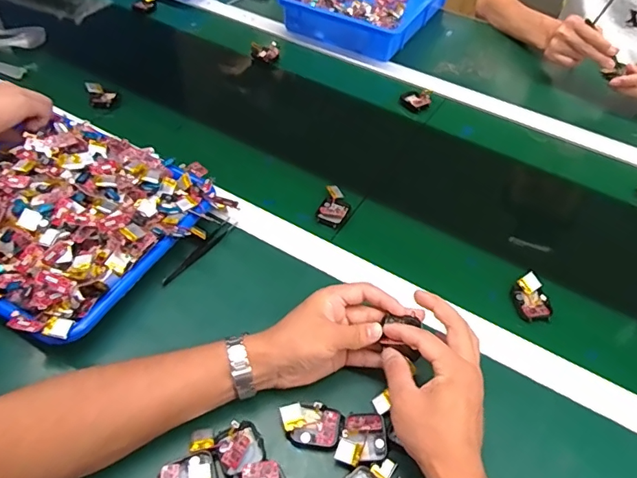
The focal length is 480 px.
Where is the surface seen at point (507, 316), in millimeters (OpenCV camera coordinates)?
(211, 86, 525)

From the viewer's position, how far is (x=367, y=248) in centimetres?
57.9

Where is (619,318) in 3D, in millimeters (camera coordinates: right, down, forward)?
(338, 89, 527)

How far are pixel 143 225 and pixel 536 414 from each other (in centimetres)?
44.3

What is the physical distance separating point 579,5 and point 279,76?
77.9cm

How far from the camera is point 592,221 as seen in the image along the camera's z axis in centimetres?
99.2

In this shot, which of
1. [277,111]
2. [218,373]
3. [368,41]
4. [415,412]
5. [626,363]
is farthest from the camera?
[277,111]

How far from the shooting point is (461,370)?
372 millimetres

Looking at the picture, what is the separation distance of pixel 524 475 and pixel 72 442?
0.376 m

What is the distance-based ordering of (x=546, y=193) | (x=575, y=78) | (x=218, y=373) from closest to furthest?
1. (x=218, y=373)
2. (x=575, y=78)
3. (x=546, y=193)

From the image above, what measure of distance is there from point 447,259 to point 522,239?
687mm

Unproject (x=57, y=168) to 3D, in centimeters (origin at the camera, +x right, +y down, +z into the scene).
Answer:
(-28.7, -7.7, 53.1)

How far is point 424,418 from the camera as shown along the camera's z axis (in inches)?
14.31

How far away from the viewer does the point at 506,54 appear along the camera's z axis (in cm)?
90.2

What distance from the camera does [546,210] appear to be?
1125 mm

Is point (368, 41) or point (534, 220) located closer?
point (368, 41)

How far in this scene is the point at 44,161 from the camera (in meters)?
0.541

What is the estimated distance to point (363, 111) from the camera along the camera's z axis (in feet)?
4.307

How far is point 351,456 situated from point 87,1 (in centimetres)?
129.3

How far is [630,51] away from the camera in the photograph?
0.962 metres

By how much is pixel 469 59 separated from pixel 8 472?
887mm

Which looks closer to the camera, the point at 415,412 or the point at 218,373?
the point at 415,412
